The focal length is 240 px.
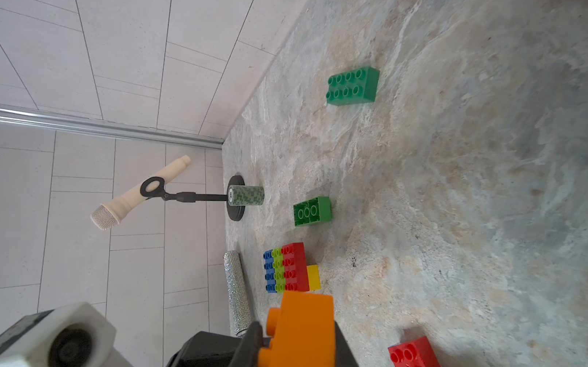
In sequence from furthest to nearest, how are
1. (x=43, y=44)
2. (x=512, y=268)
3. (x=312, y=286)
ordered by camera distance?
(x=43, y=44) → (x=312, y=286) → (x=512, y=268)

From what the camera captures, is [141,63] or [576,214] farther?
[141,63]

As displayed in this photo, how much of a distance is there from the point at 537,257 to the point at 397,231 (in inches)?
4.25

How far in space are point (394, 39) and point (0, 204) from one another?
87.8 centimetres

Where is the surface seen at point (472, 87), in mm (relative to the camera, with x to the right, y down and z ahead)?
(146, -73, 205)

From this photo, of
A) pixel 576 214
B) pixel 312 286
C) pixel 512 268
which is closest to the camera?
pixel 576 214

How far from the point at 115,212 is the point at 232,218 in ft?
0.918

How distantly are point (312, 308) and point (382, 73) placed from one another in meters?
0.271

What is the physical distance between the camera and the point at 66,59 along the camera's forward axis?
0.482 m

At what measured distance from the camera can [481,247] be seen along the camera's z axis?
0.192 meters

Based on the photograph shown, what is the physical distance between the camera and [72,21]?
0.415 m

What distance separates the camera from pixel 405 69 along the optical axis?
26.1 centimetres

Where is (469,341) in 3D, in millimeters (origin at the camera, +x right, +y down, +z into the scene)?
(140, 118, 194)

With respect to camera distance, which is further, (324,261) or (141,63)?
(141,63)

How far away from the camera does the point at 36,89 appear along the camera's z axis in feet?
1.788

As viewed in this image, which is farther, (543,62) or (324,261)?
(324,261)

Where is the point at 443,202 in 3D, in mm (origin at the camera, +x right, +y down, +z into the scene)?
(133, 16, 220)

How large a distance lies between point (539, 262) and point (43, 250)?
2.903ft

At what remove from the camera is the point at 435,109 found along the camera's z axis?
0.231 m

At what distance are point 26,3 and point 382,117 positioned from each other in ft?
1.846

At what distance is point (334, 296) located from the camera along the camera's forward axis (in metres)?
0.334

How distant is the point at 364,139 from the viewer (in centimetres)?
30.3

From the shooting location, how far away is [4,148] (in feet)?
1.945
